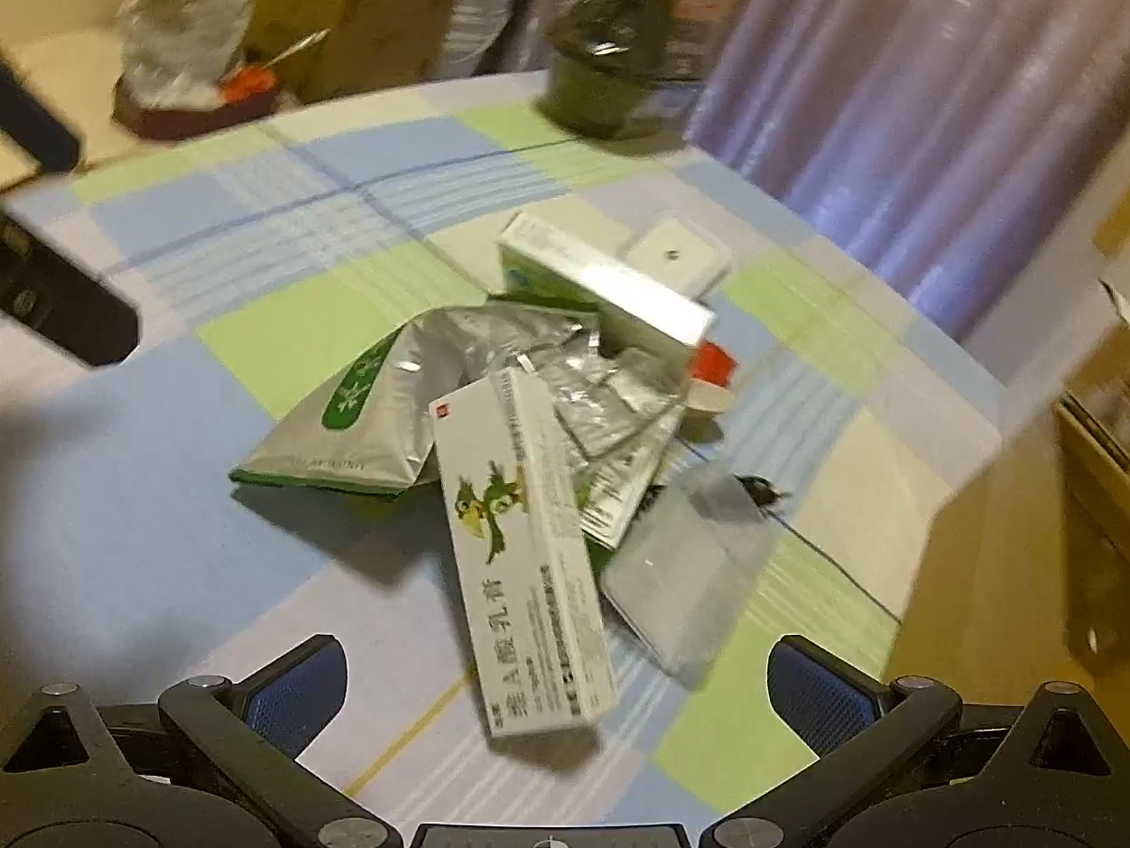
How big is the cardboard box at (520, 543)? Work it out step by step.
True size: about 12.4 cm
Edge pixels: (489, 377), (555, 728)
Size in the image = sqrt((555 - 489)^2 + (728 - 377)^2) = 357 px
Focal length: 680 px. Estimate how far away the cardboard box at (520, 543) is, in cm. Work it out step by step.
Depth = focal length * true size / size in the image = 680 * 12.4 / 357 = 23.6 cm
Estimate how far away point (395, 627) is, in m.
0.249
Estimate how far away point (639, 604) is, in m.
0.294
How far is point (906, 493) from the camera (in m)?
0.430
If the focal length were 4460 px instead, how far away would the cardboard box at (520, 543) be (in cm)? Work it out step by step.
Depth = focal length * true size / size in the image = 4460 * 12.4 / 357 = 154.9 cm
